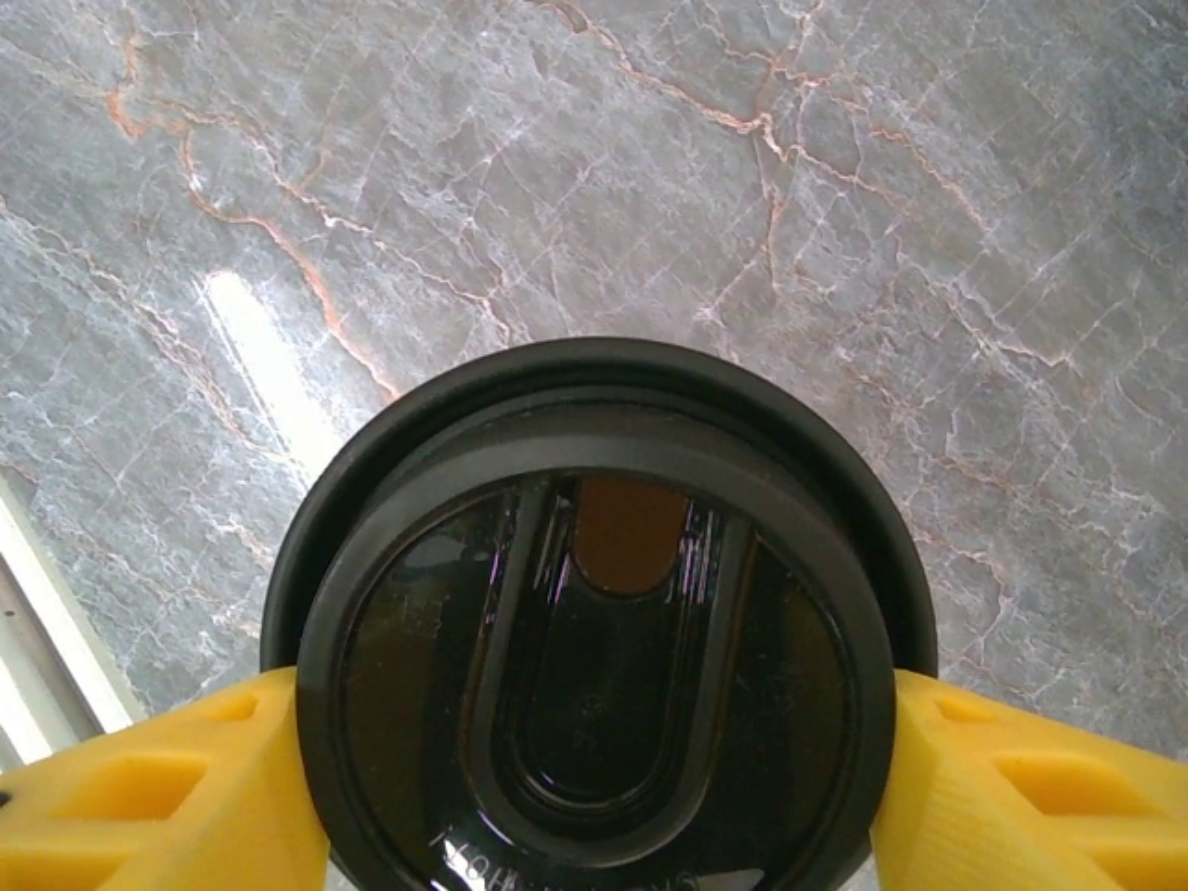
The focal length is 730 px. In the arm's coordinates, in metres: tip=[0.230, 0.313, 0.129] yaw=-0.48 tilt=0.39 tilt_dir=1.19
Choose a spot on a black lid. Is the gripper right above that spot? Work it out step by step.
Black lid: pixel (596, 658)
Going straight down, the gripper lands at: (604, 712)
Gap right in the image ≈ -0.001 m
Gap up in the image ≈ 0.009 m
Image right, in the arm's axes = (cos(yaw), sin(yaw)) = (cos(-0.48), sin(-0.48)) = (0.887, -0.462)
Image up, in the arm's axes = (-sin(yaw), cos(yaw)) = (0.462, 0.887)
Move = gap right · image right + gap up · image up = -0.001 · (0.887, -0.462) + 0.009 · (0.462, 0.887) = (0.003, 0.008) m
New position = tip + move = (0.230, 0.313) + (0.003, 0.008) = (0.233, 0.321) m
Length of the move = √(0.003² + 0.008²) = 0.009 m
Lined up (within 0.02 m)? 0.009 < 0.02, so yes
